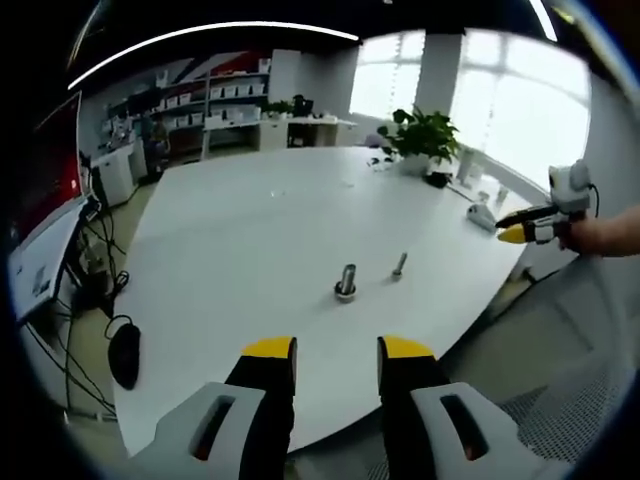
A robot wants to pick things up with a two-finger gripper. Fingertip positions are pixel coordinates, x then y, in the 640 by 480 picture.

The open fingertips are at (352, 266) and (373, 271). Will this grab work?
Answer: No

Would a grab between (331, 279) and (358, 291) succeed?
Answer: Yes

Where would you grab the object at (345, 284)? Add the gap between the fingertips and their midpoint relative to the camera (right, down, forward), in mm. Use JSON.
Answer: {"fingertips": [[335, 279], [359, 284]], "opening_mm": 39, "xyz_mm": [22, 59, 326]}

